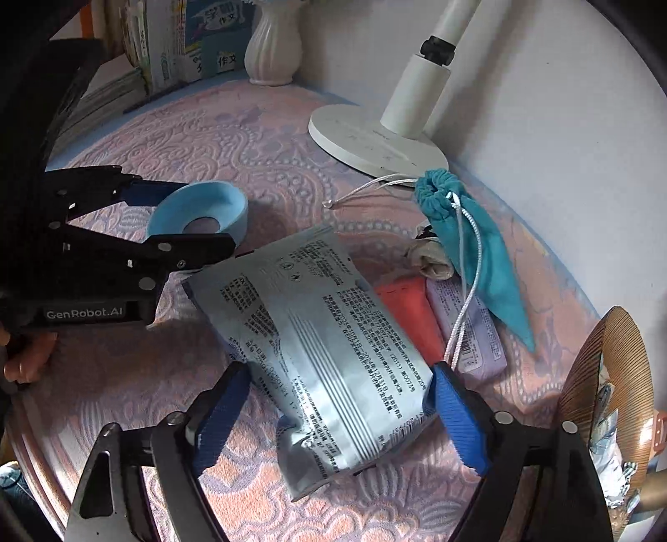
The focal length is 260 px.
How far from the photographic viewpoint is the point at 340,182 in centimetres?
20.3

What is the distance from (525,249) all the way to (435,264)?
17.7cm

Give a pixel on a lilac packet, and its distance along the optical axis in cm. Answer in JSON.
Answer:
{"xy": [471, 334], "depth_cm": 13.9}

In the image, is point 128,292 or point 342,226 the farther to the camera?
point 342,226

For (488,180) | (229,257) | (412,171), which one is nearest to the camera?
(229,257)

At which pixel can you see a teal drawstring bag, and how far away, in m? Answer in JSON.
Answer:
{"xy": [471, 238], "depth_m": 0.112}

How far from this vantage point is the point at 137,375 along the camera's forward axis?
11.1 centimetres

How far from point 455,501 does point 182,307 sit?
0.209 meters

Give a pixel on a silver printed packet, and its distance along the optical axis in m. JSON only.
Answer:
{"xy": [329, 346], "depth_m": 0.103}

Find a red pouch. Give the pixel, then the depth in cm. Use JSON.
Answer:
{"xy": [407, 309], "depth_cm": 14.1}

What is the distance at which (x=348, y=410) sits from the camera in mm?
92

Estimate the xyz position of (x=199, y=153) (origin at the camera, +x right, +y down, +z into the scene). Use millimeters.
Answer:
(-130, -135, 192)

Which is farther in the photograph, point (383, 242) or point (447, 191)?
point (383, 242)

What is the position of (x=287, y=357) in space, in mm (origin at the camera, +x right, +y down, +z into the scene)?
(-20, 25, 102)

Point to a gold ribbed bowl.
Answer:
[592, 367]

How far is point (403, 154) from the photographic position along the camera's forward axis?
22.0 centimetres

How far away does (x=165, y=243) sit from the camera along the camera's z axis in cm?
9.9

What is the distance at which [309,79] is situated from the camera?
1.074 ft

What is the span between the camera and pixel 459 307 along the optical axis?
14.5 cm

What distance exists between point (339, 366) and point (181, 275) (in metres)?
0.116

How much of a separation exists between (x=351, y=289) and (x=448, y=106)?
304 mm

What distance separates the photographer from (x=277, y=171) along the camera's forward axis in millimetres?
195
